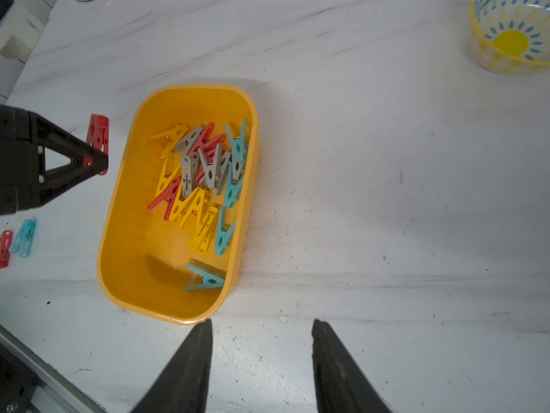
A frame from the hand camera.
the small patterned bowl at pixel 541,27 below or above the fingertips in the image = above
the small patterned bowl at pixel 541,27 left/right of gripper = right
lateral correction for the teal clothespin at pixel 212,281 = left
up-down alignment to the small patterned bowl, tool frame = up by 12.8 cm
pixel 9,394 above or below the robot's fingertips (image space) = below
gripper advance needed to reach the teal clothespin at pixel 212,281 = 15.6 cm
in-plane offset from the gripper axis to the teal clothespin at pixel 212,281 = left by 6.4 cm / down by 12.6 cm
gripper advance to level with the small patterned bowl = 26.1 cm
